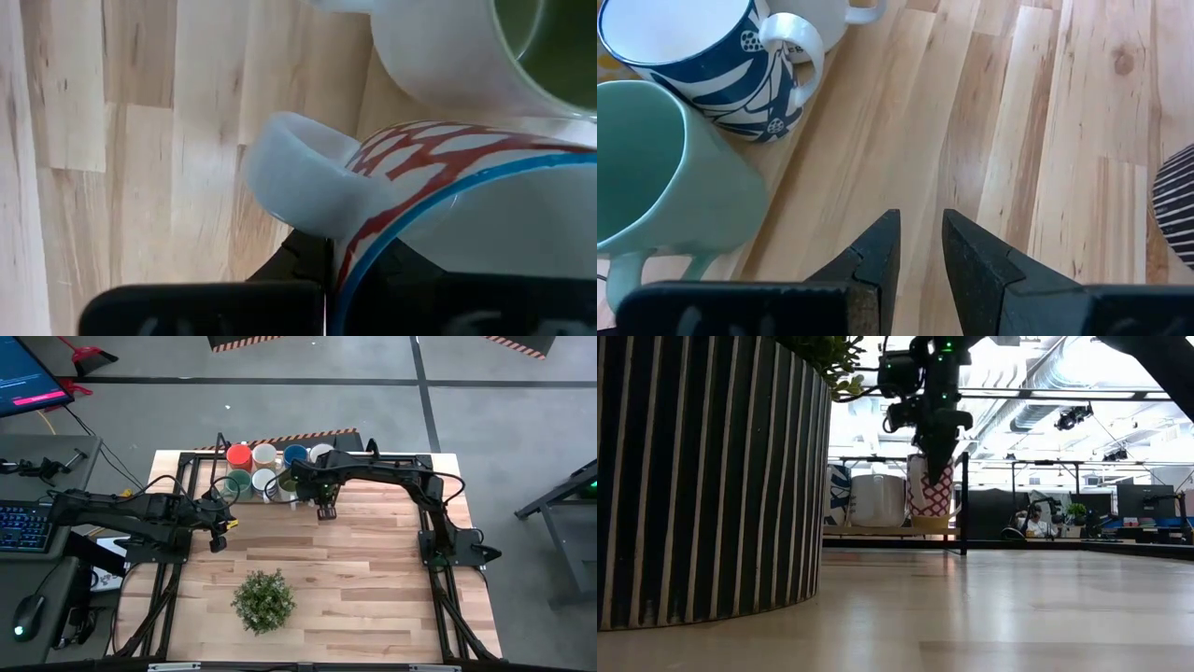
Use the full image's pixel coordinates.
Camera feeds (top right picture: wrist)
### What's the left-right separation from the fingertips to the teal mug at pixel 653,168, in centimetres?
Lining my fingers up with the teal mug at pixel 653,168 takes a sideways move of 17.2 cm to the left.

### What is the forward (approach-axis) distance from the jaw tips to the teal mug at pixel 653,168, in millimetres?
The remaining forward travel before the fingers are even with the teal mug at pixel 653,168 is 89 mm.

